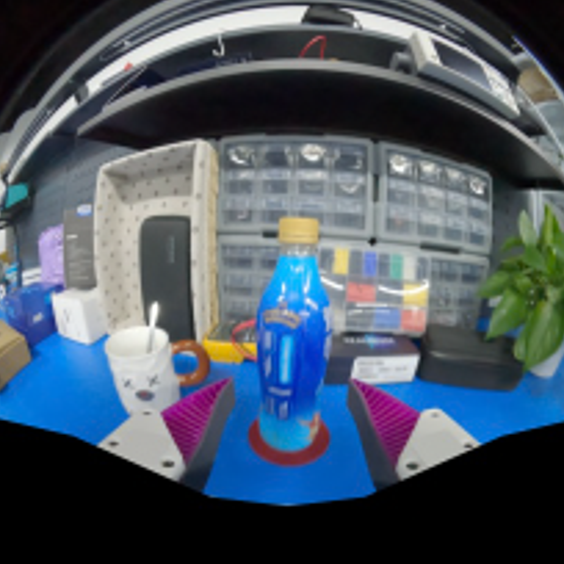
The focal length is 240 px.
How much distance lies between the spot at [142, 402] and the white cup @ [142, 371], point to point in cm? Round it.
4 cm

does the camera sit more than 20 cm from the spot at [454, 358]
yes

The white cup @ [142, 371] is how far from the camera in cm? Round it.
20 cm

What's the z-distance of the spot at [366, 286] from the camera in cm? Round it.
36 cm

So is the spot at [197, 327] further from the camera than 70 cm, would you say?
no

Find the real distance, not the image one, between the spot at [366, 286] and the spot at [147, 399]. Give it in cm. Round it.
34 cm

I wonder if the spot at [413, 322] is further away from the camera than the spot at [147, 399].
yes

